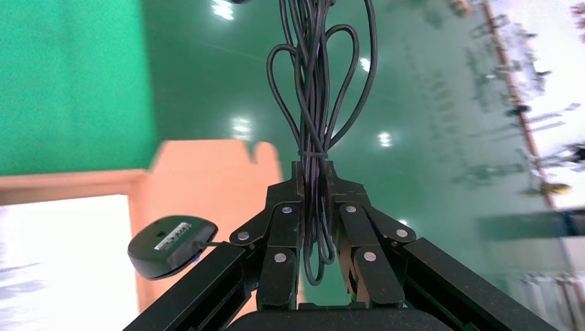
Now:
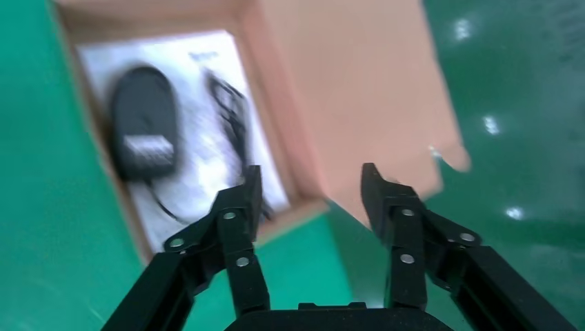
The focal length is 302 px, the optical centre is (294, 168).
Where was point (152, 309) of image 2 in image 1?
on the gripper
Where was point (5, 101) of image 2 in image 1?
out of view
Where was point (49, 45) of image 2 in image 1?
out of view
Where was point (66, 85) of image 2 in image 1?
out of view
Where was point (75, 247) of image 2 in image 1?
out of view
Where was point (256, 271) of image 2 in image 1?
on the gripper
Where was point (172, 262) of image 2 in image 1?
on the gripper
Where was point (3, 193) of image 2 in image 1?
out of view
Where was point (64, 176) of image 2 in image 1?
out of view
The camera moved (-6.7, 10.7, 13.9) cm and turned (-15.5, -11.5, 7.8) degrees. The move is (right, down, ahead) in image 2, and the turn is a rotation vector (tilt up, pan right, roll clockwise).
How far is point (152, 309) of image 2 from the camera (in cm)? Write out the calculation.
In image 1: it moves with the camera, so can't triangulate
Depth: about 7.6 cm
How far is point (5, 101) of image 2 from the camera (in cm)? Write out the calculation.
In image 1: out of view, so can't triangulate
Depth: about 25.5 cm
